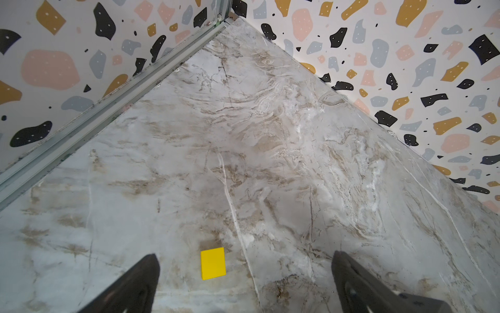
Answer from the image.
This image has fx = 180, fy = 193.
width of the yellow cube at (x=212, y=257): 29mm
